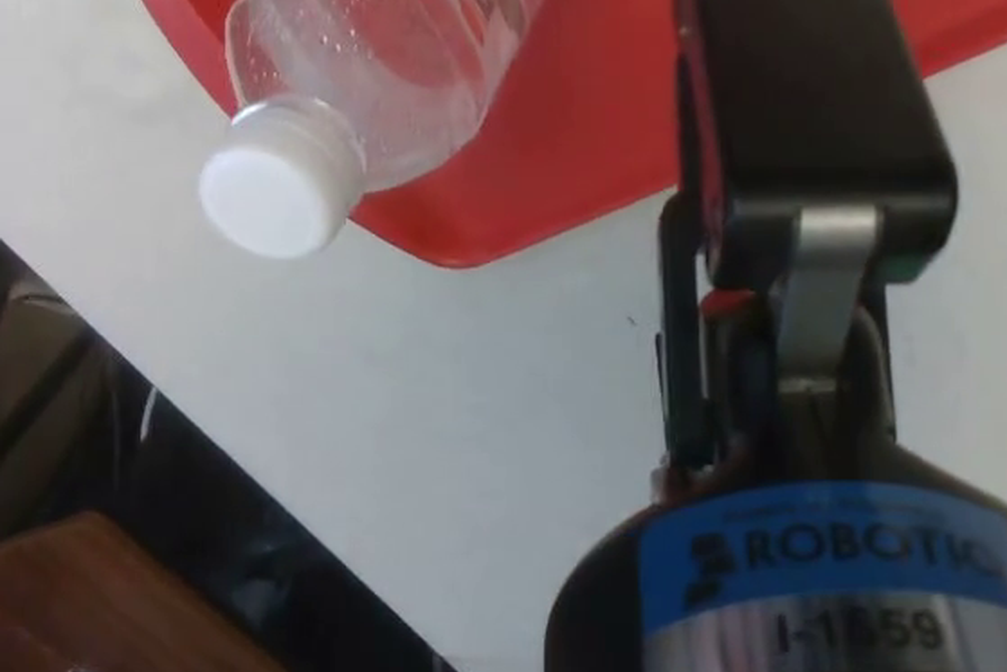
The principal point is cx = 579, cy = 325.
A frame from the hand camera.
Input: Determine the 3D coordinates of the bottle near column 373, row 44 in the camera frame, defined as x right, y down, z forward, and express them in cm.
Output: -5.0, -6.8, 26.4
